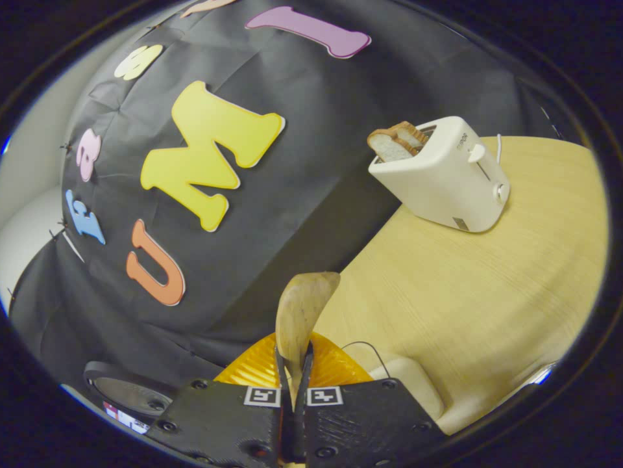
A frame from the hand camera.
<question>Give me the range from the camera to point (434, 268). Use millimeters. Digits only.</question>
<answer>318</answer>
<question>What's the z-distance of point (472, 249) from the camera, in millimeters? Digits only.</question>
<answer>267</answer>
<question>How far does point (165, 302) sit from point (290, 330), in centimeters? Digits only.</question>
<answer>68.9</answer>
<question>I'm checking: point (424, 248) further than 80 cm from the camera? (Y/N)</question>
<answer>N</answer>
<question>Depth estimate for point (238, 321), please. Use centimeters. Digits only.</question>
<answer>60.4</answer>
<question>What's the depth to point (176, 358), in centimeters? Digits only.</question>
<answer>49.8</answer>
